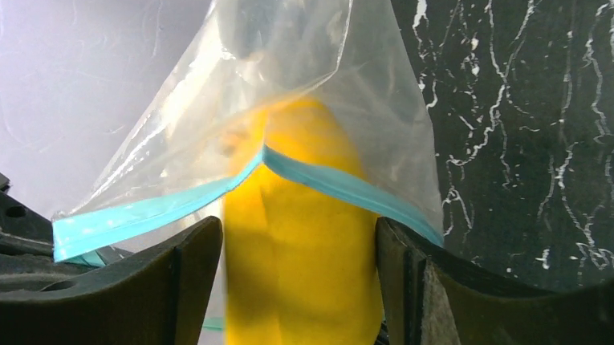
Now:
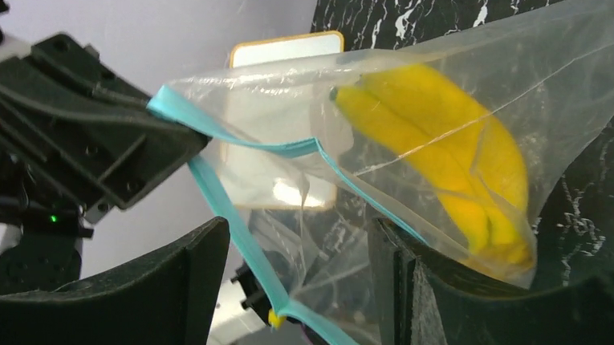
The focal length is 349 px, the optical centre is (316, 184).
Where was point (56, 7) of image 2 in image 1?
out of view
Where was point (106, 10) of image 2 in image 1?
out of view
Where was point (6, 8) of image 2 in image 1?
moved
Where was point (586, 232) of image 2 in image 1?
[607, 265]
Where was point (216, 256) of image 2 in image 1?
on the gripper
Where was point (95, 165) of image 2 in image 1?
moved
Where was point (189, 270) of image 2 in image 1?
on the gripper
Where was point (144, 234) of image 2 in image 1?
hidden
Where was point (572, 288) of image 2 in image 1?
on the gripper
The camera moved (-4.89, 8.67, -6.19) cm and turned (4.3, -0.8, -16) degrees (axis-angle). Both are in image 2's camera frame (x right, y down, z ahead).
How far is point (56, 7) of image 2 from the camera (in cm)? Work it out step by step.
Match in image 1: out of view, so can't triangulate
Depth by eye ≈ 51.0 cm
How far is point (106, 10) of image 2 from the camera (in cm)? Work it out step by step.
Match in image 1: out of view, so can't triangulate
Depth by eye ≈ 54.3 cm
